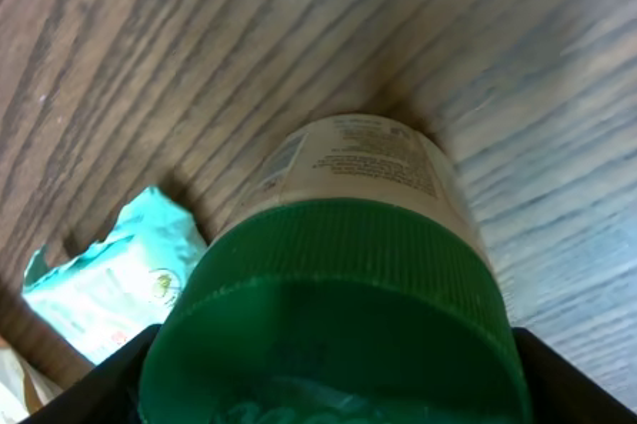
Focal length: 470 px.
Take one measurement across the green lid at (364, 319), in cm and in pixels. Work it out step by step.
Physical size: about 5.1 cm
Endpoints: (167, 319), (506, 319)
Apparent size = 506 - 167 = 339 px
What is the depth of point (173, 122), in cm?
15.6
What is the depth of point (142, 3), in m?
0.14
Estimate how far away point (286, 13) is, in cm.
13.5
